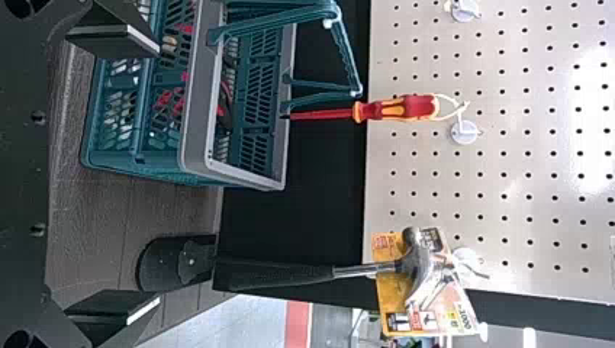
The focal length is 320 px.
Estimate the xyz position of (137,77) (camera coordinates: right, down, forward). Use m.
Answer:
(-0.193, -0.105, 0.345)

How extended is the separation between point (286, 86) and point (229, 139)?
12.3cm

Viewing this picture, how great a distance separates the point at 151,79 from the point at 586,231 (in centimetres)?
54.7

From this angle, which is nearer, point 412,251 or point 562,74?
point 412,251

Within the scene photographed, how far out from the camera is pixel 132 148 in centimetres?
31.0

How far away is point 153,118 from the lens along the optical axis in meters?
0.33

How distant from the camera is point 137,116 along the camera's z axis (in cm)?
31.4

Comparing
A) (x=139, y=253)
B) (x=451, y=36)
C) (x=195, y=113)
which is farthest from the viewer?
(x=451, y=36)

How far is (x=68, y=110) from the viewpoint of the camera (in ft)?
1.03

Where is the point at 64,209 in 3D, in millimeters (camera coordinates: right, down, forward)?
(-244, 37, 308)

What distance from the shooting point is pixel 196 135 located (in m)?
0.29

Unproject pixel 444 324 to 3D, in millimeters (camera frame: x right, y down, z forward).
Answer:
(134, 154, 316)

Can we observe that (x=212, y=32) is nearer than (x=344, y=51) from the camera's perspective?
Yes

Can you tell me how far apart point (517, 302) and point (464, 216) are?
127mm

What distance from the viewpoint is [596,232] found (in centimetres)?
39.0

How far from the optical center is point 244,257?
54.7 centimetres

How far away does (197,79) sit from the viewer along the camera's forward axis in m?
0.30

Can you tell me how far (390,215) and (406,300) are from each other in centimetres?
14.6

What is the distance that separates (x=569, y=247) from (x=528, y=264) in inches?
2.02

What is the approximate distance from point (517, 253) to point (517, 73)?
24.7 cm

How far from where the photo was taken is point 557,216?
1.325 ft

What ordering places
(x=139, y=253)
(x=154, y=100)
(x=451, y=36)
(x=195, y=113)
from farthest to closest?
(x=451, y=36), (x=139, y=253), (x=154, y=100), (x=195, y=113)

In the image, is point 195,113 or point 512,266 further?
point 512,266
